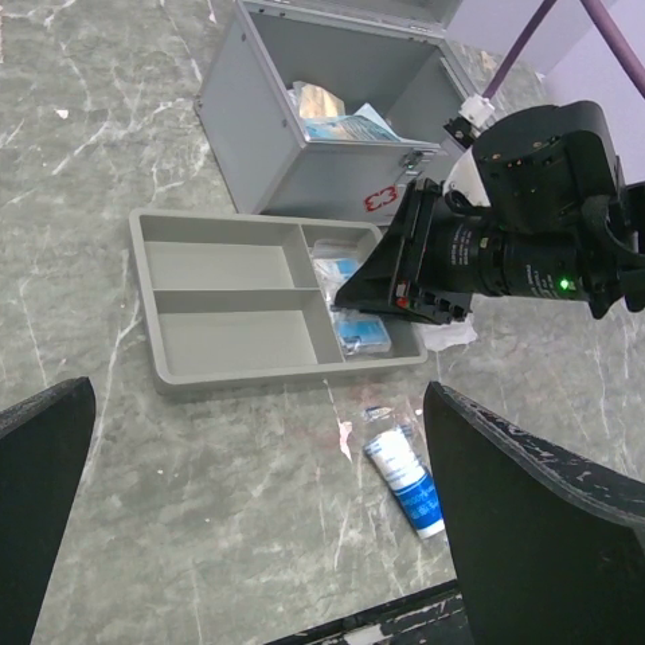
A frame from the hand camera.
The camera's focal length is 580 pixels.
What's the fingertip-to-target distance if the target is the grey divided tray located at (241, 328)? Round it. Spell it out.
thirty-two centimetres
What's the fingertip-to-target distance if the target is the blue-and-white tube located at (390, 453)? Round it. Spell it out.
thirty-one centimetres
